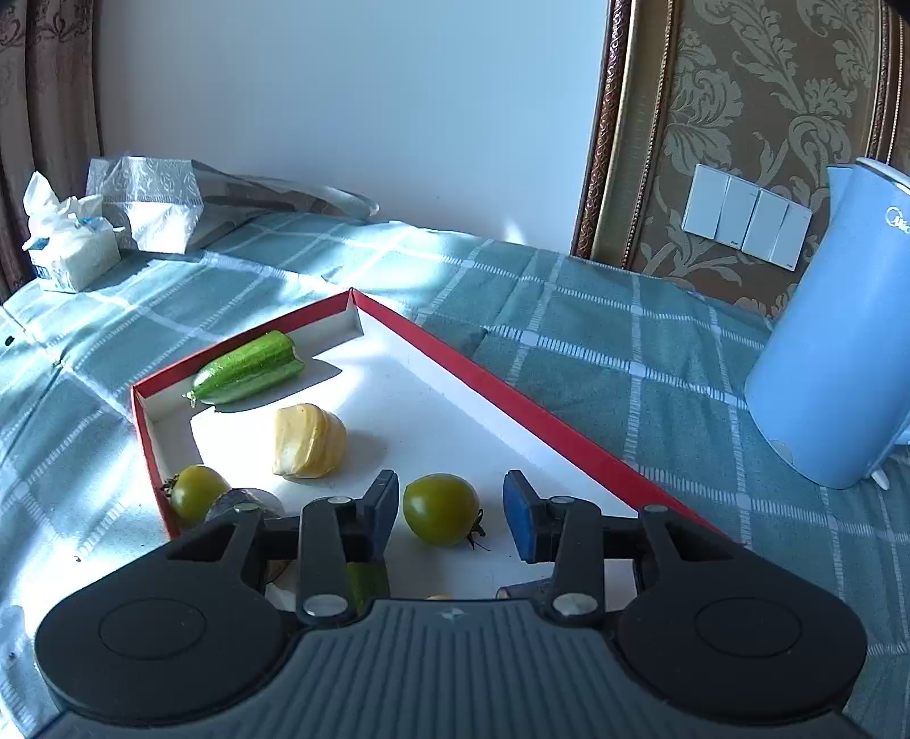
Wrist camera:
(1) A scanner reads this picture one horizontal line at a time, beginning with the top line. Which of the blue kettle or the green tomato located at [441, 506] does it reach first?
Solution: The blue kettle
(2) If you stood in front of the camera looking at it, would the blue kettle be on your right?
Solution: No
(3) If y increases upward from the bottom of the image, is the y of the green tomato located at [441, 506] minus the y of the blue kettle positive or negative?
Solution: Negative
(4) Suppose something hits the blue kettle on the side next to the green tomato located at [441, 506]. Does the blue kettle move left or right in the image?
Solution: Right
